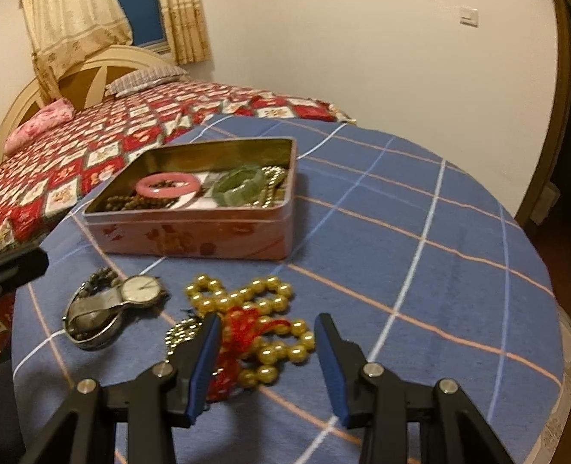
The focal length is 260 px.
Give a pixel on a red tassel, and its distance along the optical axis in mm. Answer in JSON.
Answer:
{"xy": [268, 326], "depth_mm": 152}

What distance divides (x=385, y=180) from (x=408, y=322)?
0.643 ft

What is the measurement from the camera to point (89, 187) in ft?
1.22

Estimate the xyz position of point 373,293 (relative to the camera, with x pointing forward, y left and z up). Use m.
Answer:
(0.182, -0.065, -0.044)

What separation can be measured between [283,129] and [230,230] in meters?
0.29

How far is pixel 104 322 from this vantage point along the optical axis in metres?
0.15

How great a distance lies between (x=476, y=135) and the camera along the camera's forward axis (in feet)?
3.11

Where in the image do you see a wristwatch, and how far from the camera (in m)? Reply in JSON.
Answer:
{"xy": [135, 294], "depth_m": 0.165}

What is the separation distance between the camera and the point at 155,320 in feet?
0.54

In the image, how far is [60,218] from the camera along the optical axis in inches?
13.75

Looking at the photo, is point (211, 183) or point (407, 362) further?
point (211, 183)

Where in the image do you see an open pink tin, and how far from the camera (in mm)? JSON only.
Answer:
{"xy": [204, 236], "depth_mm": 199}

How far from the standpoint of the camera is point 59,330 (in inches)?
5.52

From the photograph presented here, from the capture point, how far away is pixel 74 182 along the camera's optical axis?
379 millimetres

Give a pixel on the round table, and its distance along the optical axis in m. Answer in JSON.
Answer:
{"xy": [444, 261], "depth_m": 0.200}

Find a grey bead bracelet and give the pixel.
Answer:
(102,276)

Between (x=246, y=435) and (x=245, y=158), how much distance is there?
0.29 meters

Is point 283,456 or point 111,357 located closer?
point 283,456

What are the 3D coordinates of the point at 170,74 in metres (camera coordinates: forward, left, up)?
(1.564, 0.817, 1.188)

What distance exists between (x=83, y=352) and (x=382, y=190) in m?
0.33

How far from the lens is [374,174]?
12.45 inches

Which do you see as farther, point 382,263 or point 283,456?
point 382,263
